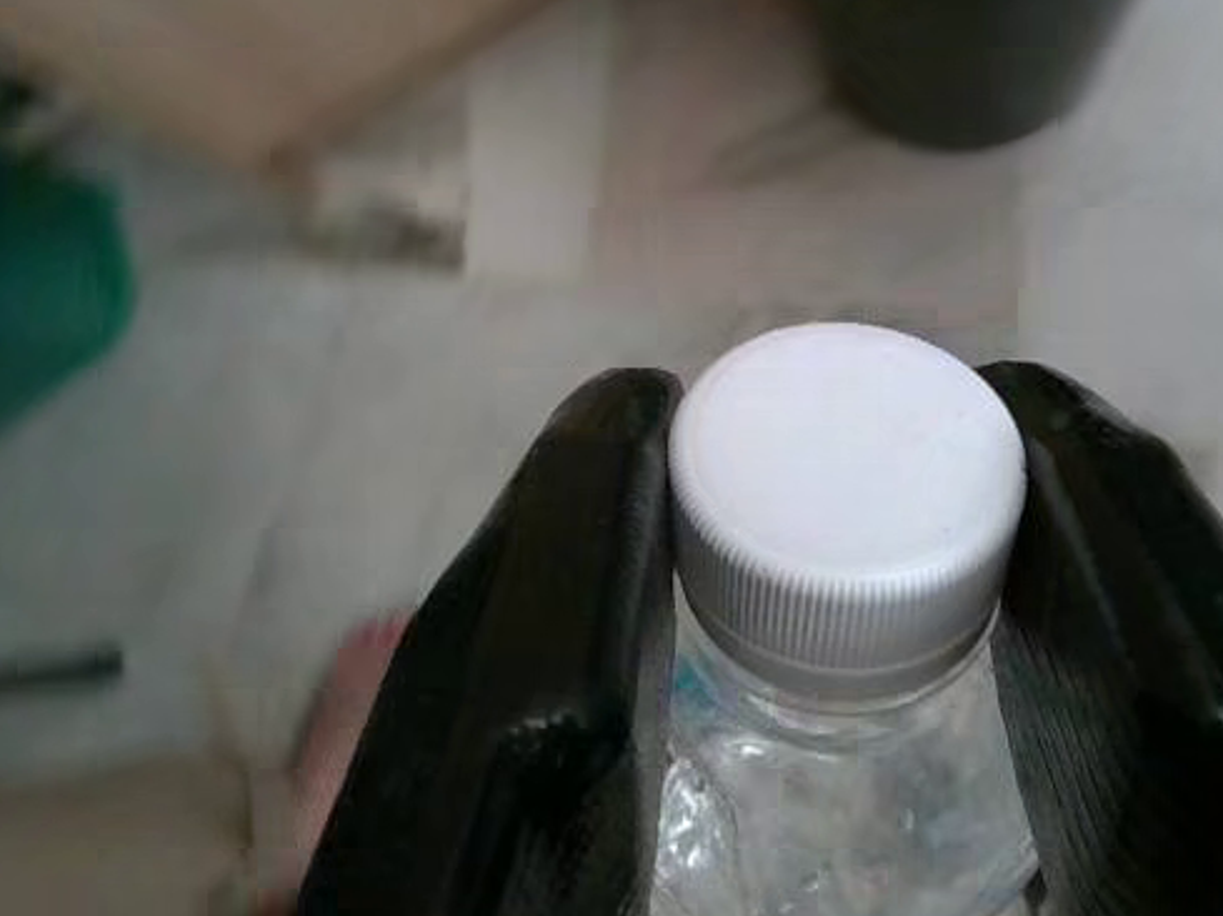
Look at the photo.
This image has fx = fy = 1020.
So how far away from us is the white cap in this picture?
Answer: Approx. 0.082 metres.
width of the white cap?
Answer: Approx. 0.026 metres.
